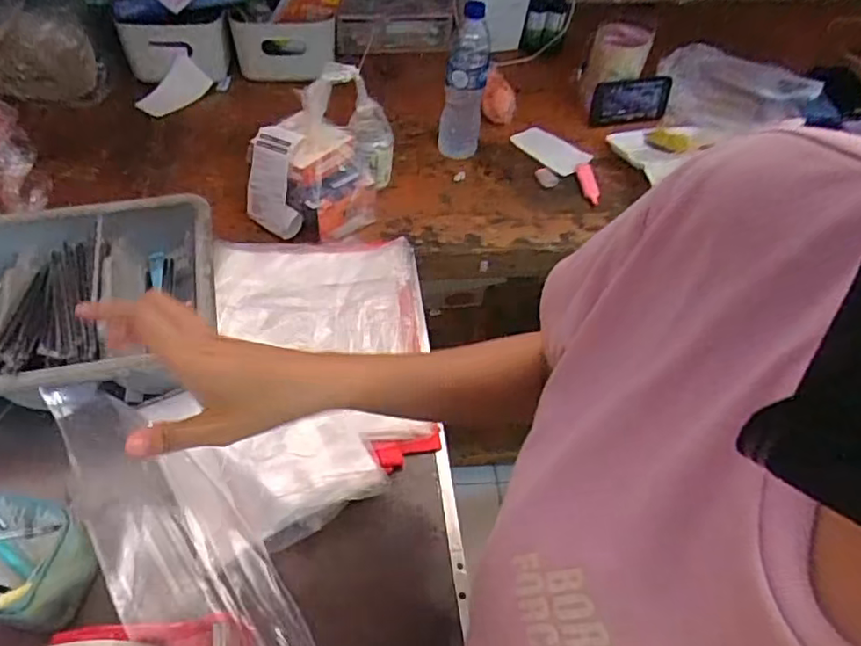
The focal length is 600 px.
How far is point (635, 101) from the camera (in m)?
1.088
